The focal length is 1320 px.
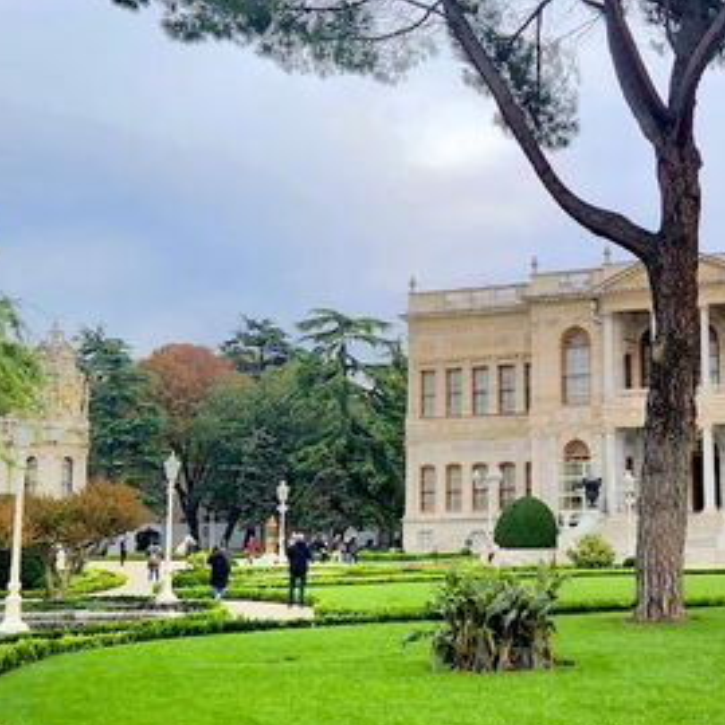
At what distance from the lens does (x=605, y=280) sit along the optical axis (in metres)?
46.5

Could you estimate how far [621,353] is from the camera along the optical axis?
4720 cm

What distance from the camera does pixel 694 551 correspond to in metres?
39.6

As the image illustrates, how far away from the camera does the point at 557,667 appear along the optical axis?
1106 cm

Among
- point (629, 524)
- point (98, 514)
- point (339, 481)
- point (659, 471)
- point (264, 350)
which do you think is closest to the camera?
point (659, 471)

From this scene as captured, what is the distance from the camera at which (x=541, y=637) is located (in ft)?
36.3

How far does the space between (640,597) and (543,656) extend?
5.00 m

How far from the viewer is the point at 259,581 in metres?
31.3

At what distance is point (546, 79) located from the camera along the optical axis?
18835 millimetres

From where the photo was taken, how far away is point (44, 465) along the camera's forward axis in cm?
5383

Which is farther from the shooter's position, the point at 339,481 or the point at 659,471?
the point at 339,481

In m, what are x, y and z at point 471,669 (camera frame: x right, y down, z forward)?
(0.92, 2.55, 10.97)

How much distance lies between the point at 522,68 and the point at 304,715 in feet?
39.9

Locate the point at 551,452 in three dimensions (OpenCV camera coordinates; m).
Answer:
(6.99, 3.31, 48.12)

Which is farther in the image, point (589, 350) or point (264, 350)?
point (264, 350)

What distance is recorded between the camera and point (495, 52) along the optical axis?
1865 centimetres

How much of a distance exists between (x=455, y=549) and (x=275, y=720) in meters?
41.6

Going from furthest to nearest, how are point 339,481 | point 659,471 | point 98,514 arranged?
point 339,481, point 98,514, point 659,471

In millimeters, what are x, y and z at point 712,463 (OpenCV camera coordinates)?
(12354, 3565, 45479)

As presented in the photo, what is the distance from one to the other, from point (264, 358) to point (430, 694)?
67.1 meters

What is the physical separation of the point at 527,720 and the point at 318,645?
21.2ft

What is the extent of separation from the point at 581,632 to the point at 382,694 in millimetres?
5582
